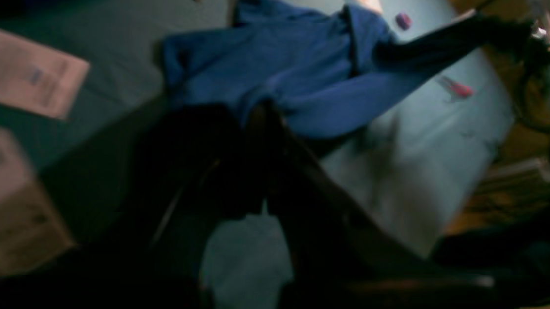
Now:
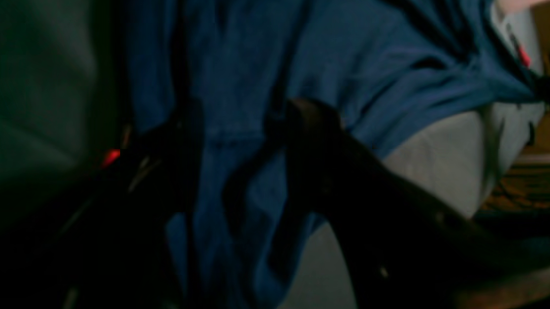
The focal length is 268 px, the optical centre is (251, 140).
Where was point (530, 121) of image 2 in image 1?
[484, 141]
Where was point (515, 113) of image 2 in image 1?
[466, 144]
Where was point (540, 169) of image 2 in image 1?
[520, 180]
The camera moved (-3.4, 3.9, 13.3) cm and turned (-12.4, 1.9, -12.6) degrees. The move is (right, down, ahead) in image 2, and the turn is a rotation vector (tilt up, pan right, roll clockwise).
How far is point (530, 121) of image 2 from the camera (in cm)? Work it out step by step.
In image 1: (484, 141)
Lens distortion: small
Corrected for the turn = (484, 141) rotated by (12.4, -1.9, 12.6) degrees = (470, 133)
Parallax in x = 470 − 530 = -60 px
Pixels from centre = 470 − 251 = 219 px
Depth = (focal length × move right − pixels from centre × move ahead) ÷ parallax = (268 × (-3.4) − 219 × 13.3) ÷ (-60) = (-911.2 − 2912.7) ÷ (-60) = -3823.9 ÷ (-60) = 63.7 cm
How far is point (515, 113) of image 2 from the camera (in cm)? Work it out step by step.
In image 1: (466, 144)
Lens distortion: small
Corrected for the turn = (466, 144) rotated by (12.4, -1.9, 12.6) degrees = (452, 132)
Parallax in x = 452 − 515 = -63 px
Pixels from centre = 452 − 251 = 201 px
Depth = (focal length × move right − pixels from centre × move ahead) ÷ parallax = (268 × (-3.4) − 201 × 13.3) ÷ (-63) = (-911.2 − 2673.3) ÷ (-63) = -3584.5 ÷ (-63) = 56.9 cm
